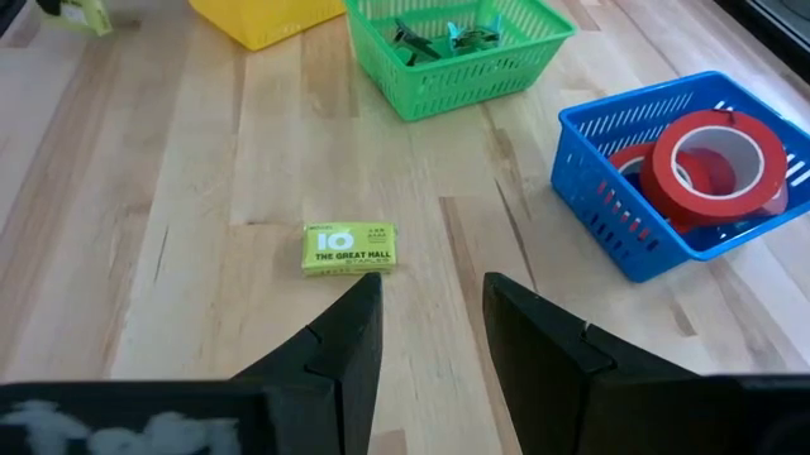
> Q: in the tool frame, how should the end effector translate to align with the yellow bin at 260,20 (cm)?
12.6 cm left, then 9.5 cm up
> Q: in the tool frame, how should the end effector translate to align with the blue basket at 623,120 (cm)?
14.0 cm right, then 2.5 cm up
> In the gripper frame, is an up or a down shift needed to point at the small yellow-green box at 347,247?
down
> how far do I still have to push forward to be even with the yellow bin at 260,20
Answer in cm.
26.9 cm
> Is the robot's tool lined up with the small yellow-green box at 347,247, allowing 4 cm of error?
no
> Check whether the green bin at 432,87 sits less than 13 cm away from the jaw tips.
no
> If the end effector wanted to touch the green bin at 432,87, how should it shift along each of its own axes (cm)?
0.9 cm right, then 4.5 cm up, then 21.1 cm forward
